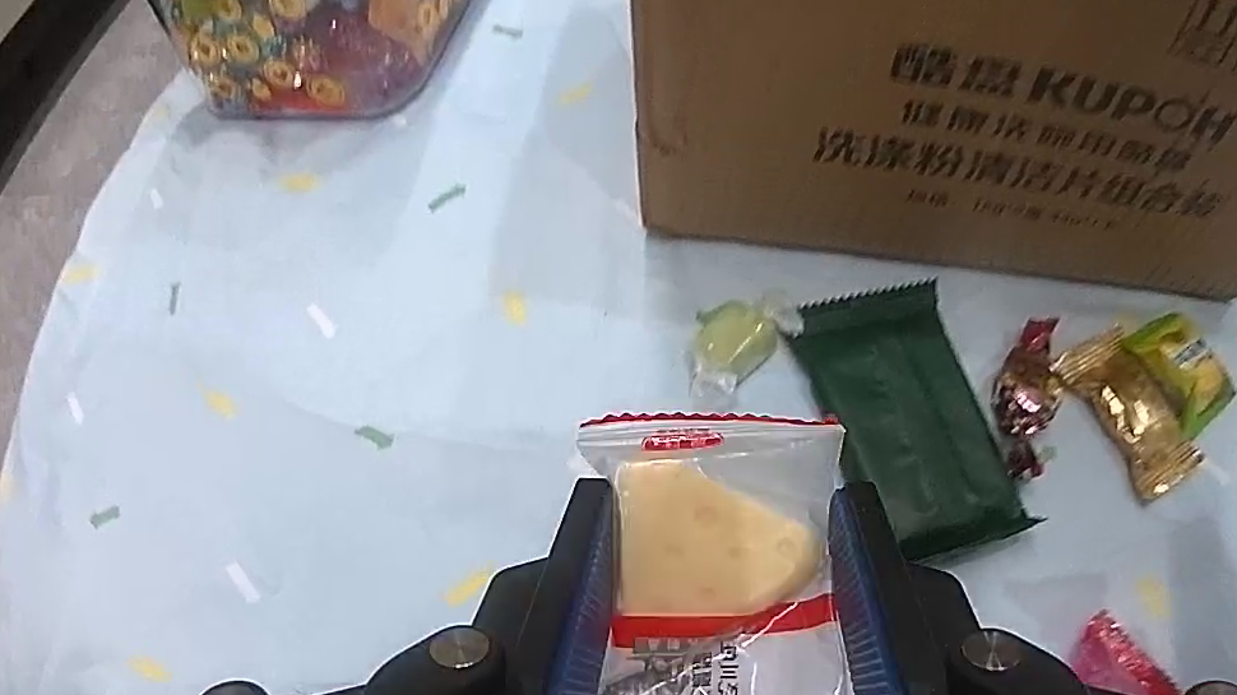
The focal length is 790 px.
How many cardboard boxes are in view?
There is one cardboard box.
closest to cam between the small pale green candy near (735, 347) and the pale cheese-shaped snack near (716, 561)? Use a full sentence.
Between the small pale green candy near (735, 347) and the pale cheese-shaped snack near (716, 561), the one closer to the camera is the pale cheese-shaped snack.
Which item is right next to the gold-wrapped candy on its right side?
A green and yellow wrapped sweet
how far is the gold wrapped candy near (1130, 427) from the small pale green candy near (735, 347) in real life
Use a full sentence.
The actual distance between the small pale green candy near (735, 347) and the gold wrapped candy near (1130, 427) is close to 130 mm.
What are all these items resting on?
They are on a pale blue cloth-like covering dotted with yellow, green and white marks.
